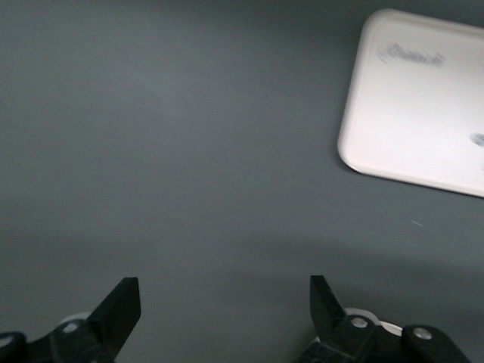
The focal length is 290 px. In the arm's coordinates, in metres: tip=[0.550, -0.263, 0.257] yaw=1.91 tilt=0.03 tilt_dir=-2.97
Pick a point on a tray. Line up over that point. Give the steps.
Tray: pixel (417, 98)
Where the gripper would land: (236, 217)
Error right in the picture ≈ 0.260 m
Error up in the picture ≈ 0.165 m
Picture right, in the arm's axes = (cos(yaw), sin(yaw)) = (cos(1.91), sin(1.91)) = (-0.333, 0.943)
Picture up, in the arm's axes = (-sin(yaw), cos(yaw)) = (-0.943, -0.333)
Move = error right · picture right + error up · picture up = 0.260 · (-0.333, 0.943) + 0.165 · (-0.943, -0.333) = (-0.242, 0.190) m
New position = tip + move = (0.550, -0.263) + (-0.242, 0.190) = (0.308, -0.073) m
Length of the move = √((-0.242)² + 0.190²) = 0.308 m
Lined up to begin with (within 0.02 m)? 0.308 ≥ 0.02, so no
